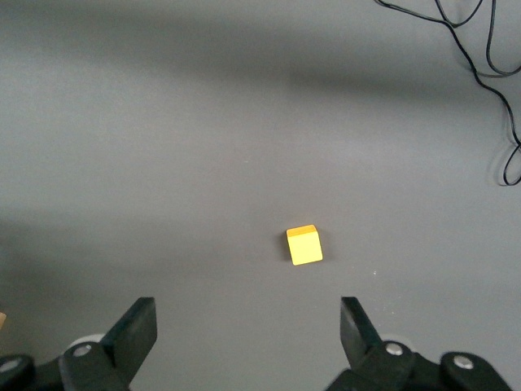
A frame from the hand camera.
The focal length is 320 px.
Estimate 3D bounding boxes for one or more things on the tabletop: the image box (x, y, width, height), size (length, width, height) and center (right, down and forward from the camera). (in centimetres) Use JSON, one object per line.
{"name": "yellow cube", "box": [287, 225, 35, 41], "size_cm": [5.4, 5.0, 5.2], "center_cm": [7.4, 8.2, 54.1]}

